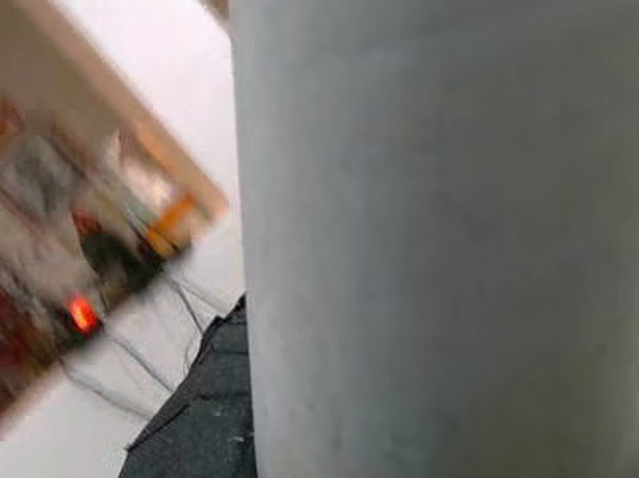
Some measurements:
Judging by eye, pixel (490,311) is 54 millimeters from the camera.
The distance from the camera to pixel (435,39) is 49 millimeters.
A string stretched from pixel (177,438) to pixel (598,349) would measure 41 millimeters.
Pixel (249,405) appears at a camera distance of 69 millimeters.
In this image, the depth of pixel (305,58) is roughly 54 millimeters.
The distance between the camera and pixel (376,314) comes out to 56 millimeters.
The photo places pixel (598,349) at a depth of 57 millimeters.
Seen from the camera, pixel (177,438) lies at a depth of 66 millimeters.
